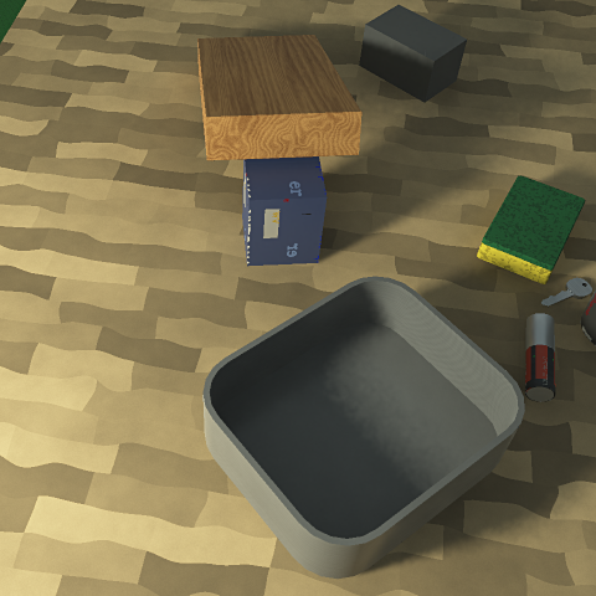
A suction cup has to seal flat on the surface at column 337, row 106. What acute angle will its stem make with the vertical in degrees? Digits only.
19
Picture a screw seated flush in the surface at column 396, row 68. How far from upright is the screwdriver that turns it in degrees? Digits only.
90
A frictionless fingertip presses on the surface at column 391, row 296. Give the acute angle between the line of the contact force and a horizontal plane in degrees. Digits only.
0
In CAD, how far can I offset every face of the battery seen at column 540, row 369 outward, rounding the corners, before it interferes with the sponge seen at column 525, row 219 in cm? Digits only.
5
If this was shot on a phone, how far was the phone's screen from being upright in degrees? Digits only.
51
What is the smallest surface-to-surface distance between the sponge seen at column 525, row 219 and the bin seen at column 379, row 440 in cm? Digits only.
11
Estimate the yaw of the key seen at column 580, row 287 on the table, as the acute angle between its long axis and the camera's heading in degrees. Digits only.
56
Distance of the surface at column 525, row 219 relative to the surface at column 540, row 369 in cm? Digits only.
15
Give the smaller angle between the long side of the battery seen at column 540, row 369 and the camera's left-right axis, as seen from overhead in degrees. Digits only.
79
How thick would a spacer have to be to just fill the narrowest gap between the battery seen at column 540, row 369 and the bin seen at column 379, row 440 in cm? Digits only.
3
